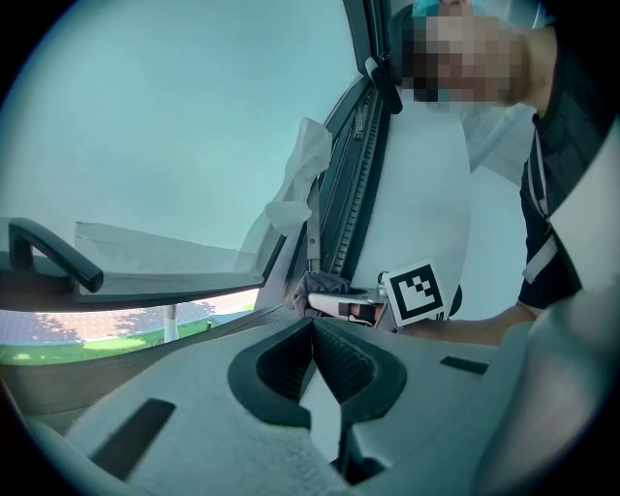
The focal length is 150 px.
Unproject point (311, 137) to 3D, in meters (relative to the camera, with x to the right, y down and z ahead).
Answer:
(0.002, -0.236, 0.278)

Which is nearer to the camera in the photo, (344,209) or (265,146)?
(265,146)

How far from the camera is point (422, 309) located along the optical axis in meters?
0.13

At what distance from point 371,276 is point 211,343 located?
0.32m

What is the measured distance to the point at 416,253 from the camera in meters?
0.28

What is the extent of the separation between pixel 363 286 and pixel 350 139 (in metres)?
0.38

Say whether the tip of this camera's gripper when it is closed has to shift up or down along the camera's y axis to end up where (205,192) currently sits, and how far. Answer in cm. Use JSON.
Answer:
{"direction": "up", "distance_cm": 12.9}

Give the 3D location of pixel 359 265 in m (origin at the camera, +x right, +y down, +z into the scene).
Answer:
(0.115, 0.049, 0.328)

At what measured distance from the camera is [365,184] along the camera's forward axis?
30.5 cm

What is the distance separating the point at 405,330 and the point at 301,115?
416 millimetres

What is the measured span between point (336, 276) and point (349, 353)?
0.18 m

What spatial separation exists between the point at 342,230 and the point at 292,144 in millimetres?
209

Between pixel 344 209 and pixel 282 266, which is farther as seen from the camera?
pixel 282 266

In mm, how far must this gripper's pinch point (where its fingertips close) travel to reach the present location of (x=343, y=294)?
109

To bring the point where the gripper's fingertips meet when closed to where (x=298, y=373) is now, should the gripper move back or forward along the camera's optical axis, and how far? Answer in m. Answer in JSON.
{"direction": "back", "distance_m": 0.025}

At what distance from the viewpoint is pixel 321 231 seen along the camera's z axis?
33.1cm

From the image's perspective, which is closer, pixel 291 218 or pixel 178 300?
pixel 178 300

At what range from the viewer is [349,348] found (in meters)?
0.07

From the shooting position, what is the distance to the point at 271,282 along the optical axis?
389 mm

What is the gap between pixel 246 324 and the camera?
22.4cm

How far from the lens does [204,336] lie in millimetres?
152

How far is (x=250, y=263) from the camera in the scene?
328 millimetres

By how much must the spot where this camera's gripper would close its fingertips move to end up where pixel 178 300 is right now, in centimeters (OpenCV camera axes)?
(-19.3, 2.5, 4.7)

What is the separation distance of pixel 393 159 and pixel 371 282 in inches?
12.81

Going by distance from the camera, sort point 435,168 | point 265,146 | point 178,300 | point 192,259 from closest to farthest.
1. point 178,300
2. point 192,259
3. point 265,146
4. point 435,168

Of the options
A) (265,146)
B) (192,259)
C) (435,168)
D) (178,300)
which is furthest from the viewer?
(435,168)

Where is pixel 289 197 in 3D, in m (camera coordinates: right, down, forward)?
(-0.043, -0.098, 0.288)
